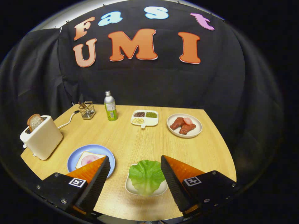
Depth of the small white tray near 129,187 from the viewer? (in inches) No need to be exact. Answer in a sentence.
The small white tray near 129,187 sits 9 inches from the camera.

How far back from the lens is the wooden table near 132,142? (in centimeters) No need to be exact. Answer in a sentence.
The z-distance from the camera to the wooden table near 132,142 is 43 centimeters.

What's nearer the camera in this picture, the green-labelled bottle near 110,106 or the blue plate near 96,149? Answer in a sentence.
Of the green-labelled bottle near 110,106 and the blue plate near 96,149, nearest the camera position is the blue plate.

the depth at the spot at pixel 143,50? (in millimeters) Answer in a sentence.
The range from the camera to the spot at pixel 143,50 is 602 millimeters.

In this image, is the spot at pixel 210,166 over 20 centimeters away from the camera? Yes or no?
Yes.

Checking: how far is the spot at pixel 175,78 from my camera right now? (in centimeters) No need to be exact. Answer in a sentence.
Measured from the camera, the spot at pixel 175,78 is 70 centimeters away.

